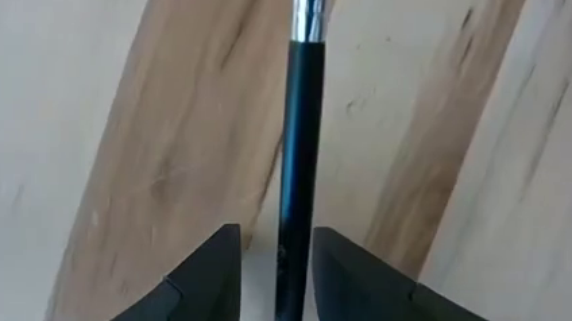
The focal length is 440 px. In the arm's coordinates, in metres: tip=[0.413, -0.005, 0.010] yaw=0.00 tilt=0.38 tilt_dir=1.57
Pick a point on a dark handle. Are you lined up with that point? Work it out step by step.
Dark handle: pixel (292, 169)
Where the gripper would land: (285, 249)
Offset right in the picture: about 0.000 m
Offset up in the picture: about 0.019 m
Picture right, in the arm's axes = (cos(yaw), sin(yaw)) = (cos(0.00), sin(0.00)) = (1.000, 0.000)
Picture up, in the arm's axes = (-sin(yaw), cos(yaw)) = (0.000, 1.000)
Move = offset right * picture right + offset up * picture up = 0.000 * (1.000, 0.000) + 0.019 * (0.000, 1.000) = (0.000, 0.019) m
Target = tip + move = (0.413, -0.005) + (0.000, 0.019) = (0.413, 0.014) m
Distance to move = sqrt(0.000^2 + 0.019^2) = 0.019 m
Lined up (within 0.02 m)? 0.019 < 0.02, so yes
